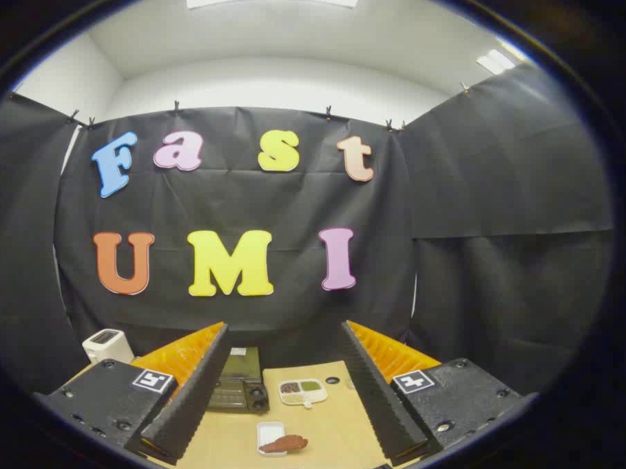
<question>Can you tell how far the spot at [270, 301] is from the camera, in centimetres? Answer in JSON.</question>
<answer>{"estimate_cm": 86.4}</answer>
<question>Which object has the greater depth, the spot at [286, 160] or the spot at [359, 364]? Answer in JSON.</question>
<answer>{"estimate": "spot at [286, 160]"}</answer>
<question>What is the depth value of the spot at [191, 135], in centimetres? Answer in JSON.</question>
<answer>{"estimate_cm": 81.6}</answer>
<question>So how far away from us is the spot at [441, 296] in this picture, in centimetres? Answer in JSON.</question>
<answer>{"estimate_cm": 86.3}</answer>
